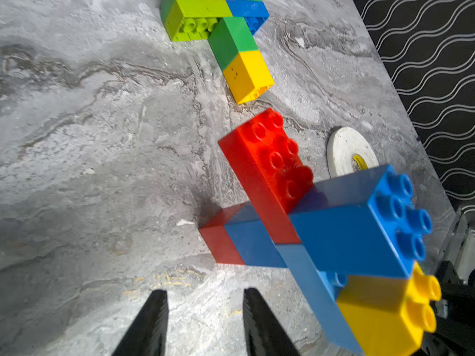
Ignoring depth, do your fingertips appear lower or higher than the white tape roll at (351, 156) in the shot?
lower
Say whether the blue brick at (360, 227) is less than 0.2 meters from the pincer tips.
yes
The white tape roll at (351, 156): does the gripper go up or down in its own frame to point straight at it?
down
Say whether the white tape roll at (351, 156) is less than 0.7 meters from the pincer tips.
yes
